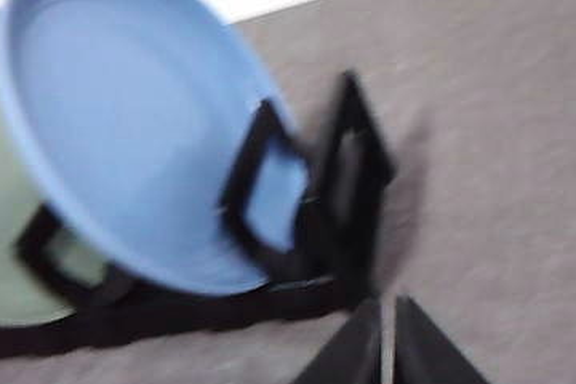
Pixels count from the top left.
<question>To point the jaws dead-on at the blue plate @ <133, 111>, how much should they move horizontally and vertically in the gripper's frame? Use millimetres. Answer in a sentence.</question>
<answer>Aligning the claw with the blue plate @ <133, 111> in the end effector's frame takes 134 millimetres left and 48 millimetres down.</answer>
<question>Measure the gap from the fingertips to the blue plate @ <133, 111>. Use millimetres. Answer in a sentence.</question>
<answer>Right now, the blue plate @ <133, 111> is 298 millimetres from the gripper tips.</answer>
